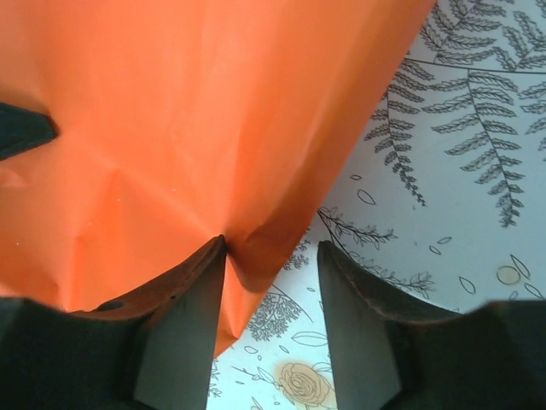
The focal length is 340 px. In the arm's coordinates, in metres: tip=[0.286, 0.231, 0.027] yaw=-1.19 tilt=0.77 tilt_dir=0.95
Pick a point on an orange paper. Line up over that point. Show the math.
Orange paper: at (211, 117)
Where the gripper would land: (270, 246)
Error right in the image ~ -0.027 m
Error up in the image ~ 0.055 m
Image right, in the arm's axes = (cos(yaw), sin(yaw)) = (cos(-1.19), sin(-1.19)) = (0.372, -0.928)
Image up, in the arm's axes = (-sin(yaw), cos(yaw)) = (0.928, 0.372)
Move = error right * image right + error up * image up = -0.027 * (0.372, -0.928) + 0.055 * (0.928, 0.372) = (0.041, 0.046) m
New position = tip + move = (0.286, 0.231) + (0.041, 0.046) = (0.327, 0.277) m
Length of the move = sqrt(0.041**2 + 0.046**2) = 0.062 m
Lined up before the move (within 0.02 m)? 0.062 >= 0.02, so no
